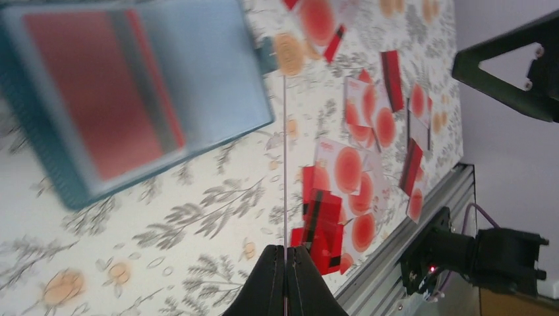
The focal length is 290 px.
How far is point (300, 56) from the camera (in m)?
0.28
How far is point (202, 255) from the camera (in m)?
0.21
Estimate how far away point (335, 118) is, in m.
0.32
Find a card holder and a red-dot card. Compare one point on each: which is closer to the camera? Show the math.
Card holder: pixel (115, 124), depth ≈ 15.8 cm
Red-dot card: pixel (338, 158), depth ≈ 31.9 cm
Depths: 15.8 < 31.9
Closer: card holder
